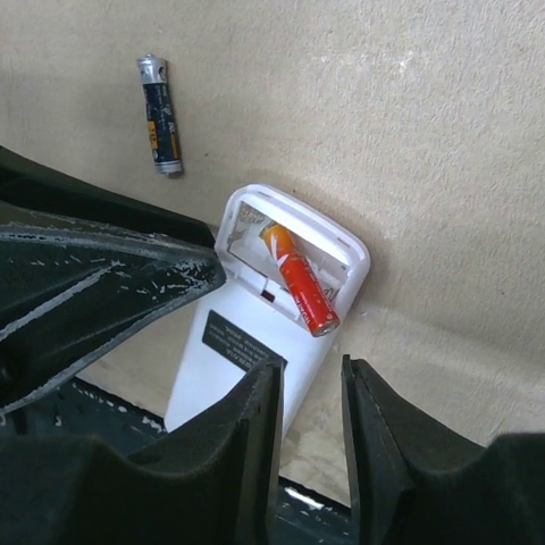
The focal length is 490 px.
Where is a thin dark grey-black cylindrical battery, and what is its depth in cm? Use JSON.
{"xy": [164, 139], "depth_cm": 18.6}
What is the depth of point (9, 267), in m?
0.14
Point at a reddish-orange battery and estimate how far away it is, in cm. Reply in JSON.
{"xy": [318, 312], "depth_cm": 15.5}
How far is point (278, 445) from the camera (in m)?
0.14
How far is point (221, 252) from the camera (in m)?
0.18
